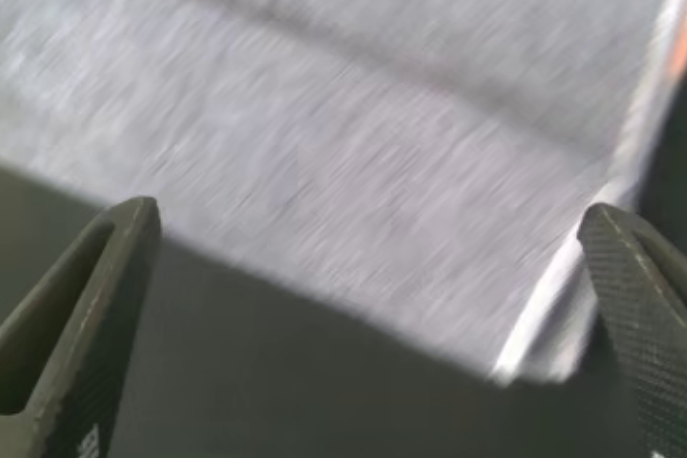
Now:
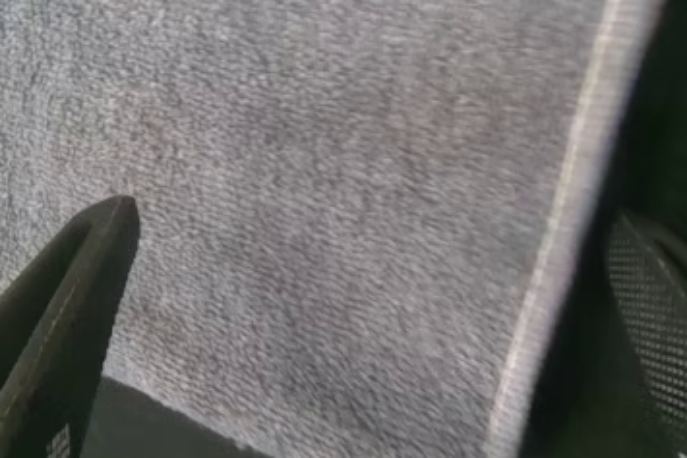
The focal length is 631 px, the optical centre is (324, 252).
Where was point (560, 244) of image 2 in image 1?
[623, 184]
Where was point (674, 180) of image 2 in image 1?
out of view
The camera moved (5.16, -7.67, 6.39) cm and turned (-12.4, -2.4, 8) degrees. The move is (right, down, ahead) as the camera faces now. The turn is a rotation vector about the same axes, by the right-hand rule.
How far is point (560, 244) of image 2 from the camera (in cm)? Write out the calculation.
Same point in image 1: (623, 184)
Lens distortion: small
With the camera's turn undone = (623, 184) rotated by (12.4, 2.4, -8) degrees = (651, -10)
Shift in y = -10 − 244 = -254 px
Pixels from centre = -10 − 252 = -262 px
Depth = (focal length × move down − pixels from centre × move ahead) ÷ shift = (631 × (-7.67) − (-262) × 6.39) ÷ (-254) = (-4839.77 − (-1674.18)) ÷ (-254) = -3165.59 ÷ (-254) = 12.5 cm
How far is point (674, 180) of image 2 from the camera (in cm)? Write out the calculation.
Same point in image 1: out of view, so can't triangulate
Depth ≈ 12.0 cm
